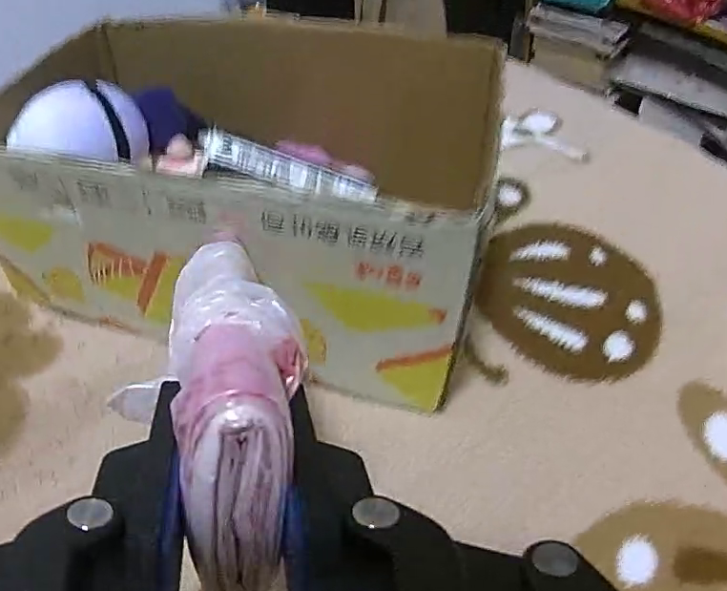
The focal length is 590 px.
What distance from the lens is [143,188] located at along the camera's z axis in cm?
20.0

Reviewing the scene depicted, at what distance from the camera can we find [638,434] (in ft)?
0.832

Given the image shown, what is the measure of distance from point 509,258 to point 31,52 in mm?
1125

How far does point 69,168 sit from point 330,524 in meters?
0.181

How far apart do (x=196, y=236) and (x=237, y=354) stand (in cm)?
11.9

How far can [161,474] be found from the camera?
8.4 centimetres

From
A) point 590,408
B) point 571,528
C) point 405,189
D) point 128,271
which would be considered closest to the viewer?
point 571,528

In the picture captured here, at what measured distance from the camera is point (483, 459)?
0.804ft

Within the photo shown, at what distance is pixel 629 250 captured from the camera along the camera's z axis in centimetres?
34.5

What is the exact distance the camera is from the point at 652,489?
0.765 ft

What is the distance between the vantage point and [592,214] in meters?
0.368

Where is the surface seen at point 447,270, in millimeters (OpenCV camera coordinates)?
(28, -8, 195)

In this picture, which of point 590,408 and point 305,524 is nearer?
point 305,524

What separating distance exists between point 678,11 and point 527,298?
89.2 centimetres

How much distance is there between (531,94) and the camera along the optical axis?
0.521 metres

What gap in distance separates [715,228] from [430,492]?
29.6 cm

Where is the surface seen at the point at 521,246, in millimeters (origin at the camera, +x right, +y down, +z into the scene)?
(95, -27, 341)

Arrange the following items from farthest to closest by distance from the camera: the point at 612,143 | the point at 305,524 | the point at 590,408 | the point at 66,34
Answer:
the point at 66,34 → the point at 612,143 → the point at 590,408 → the point at 305,524

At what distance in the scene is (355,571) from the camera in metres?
0.073

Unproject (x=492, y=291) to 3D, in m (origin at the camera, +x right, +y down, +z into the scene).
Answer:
(0.071, -0.001, 0.316)

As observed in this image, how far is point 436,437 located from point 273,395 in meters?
0.172

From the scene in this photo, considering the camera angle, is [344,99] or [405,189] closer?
[344,99]

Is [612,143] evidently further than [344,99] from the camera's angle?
Yes
